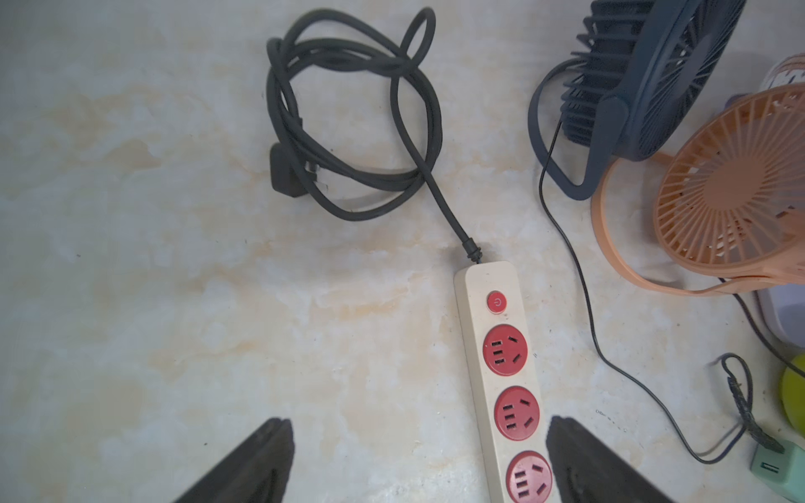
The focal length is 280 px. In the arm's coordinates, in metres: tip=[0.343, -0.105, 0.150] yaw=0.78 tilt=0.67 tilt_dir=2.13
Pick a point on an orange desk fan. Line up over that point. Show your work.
Orange desk fan: pixel (732, 187)
Going straight down, the gripper lands at: (382, 363)
Gap right in the image ≈ 0.251 m
Gap up in the image ≈ 0.122 m
Image right, in the arm's axes = (cos(yaw), sin(yaw)) = (cos(0.78), sin(0.78)) = (0.711, 0.703)
Image up, in the arm's axes = (-sin(yaw), cos(yaw)) = (-0.703, 0.711)
Move = gap right × image right + gap up × image up = 0.251 × (0.711, 0.703) + 0.122 × (-0.703, 0.711) = (0.093, 0.263) m
Goal = tip + move = (0.343, -0.105) + (0.093, 0.263) = (0.436, 0.158) m
Distance to move = √(0.093² + 0.263²) = 0.279 m
Lined up already (within 0.02 m)? 0.279 ≥ 0.02, so no
